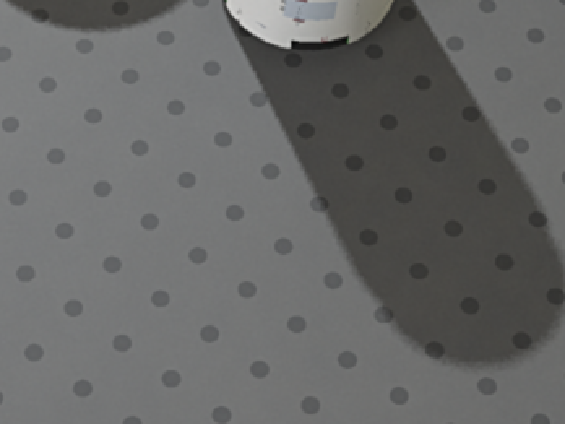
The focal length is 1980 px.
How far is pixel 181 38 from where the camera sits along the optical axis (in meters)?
0.673

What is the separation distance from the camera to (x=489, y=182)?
0.654m

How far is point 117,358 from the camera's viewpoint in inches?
24.25

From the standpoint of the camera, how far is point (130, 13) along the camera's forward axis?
676 mm

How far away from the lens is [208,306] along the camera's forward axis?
626mm
